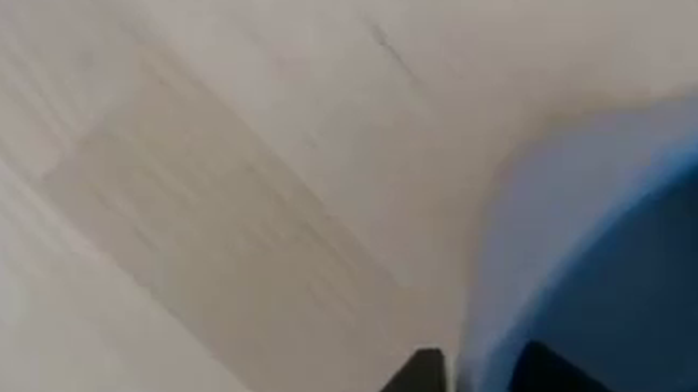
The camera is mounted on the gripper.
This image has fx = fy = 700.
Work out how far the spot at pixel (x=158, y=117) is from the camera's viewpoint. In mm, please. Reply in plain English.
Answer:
The camera sees the spot at pixel (x=158, y=117) at a depth of 163 millimeters.
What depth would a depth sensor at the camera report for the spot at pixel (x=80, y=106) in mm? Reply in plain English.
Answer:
The depth of the spot at pixel (x=80, y=106) is 164 millimeters.
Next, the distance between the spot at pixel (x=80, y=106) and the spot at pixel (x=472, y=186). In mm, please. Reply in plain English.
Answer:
The spot at pixel (x=472, y=186) lies at a distance from the spot at pixel (x=80, y=106) of about 91 millimeters.
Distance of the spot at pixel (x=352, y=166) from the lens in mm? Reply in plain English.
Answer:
The depth of the spot at pixel (x=352, y=166) is 160 millimeters.
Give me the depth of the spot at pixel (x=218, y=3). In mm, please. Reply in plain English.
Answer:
The spot at pixel (x=218, y=3) appears at a camera distance of 158 millimeters.
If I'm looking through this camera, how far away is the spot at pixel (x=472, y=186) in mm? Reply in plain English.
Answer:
The depth of the spot at pixel (x=472, y=186) is 157 millimeters.
